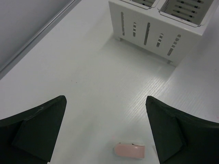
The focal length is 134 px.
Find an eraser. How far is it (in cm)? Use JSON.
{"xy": [129, 150], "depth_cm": 26.9}
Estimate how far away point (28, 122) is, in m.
0.083
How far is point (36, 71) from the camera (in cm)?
39.6
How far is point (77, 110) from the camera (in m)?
0.344
